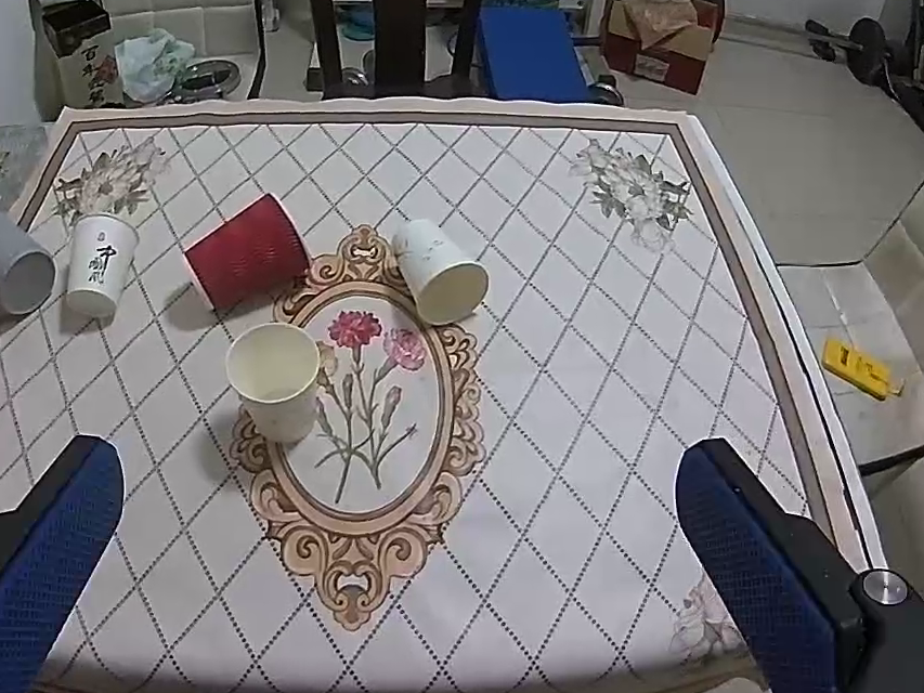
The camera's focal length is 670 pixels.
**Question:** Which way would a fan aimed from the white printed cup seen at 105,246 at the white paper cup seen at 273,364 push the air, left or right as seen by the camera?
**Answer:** right

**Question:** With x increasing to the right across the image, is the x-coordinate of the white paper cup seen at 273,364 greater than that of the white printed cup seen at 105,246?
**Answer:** yes

